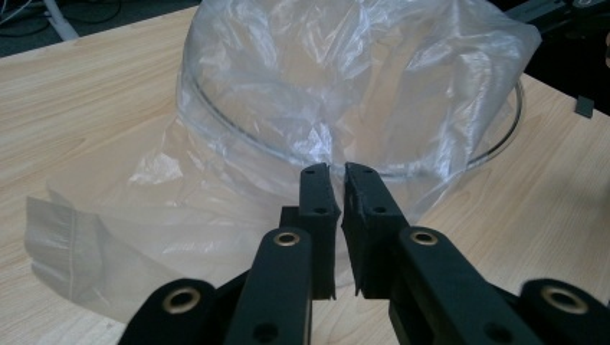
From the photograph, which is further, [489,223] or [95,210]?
[489,223]

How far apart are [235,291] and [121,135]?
0.303 m

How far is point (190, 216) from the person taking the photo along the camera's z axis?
25.2cm

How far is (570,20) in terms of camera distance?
0.180 m

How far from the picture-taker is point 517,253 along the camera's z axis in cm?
27.9

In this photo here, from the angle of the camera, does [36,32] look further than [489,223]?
Yes

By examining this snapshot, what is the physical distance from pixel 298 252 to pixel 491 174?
0.335 metres

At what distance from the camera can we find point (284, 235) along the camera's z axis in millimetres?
73

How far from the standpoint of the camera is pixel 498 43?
0.169 m

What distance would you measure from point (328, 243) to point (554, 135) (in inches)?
17.23

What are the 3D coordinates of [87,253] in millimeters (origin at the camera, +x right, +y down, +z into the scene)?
(-163, 60, 231)

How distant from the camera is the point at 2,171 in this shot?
0.269 meters

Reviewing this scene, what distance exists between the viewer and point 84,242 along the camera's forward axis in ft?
0.774

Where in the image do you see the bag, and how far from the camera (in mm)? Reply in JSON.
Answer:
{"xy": [79, 252], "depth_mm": 231}

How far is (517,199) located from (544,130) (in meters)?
0.139

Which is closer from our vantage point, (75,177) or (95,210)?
(95,210)

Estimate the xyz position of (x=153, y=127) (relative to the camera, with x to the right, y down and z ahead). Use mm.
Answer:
(-156, -47, 319)

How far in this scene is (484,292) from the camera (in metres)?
0.054
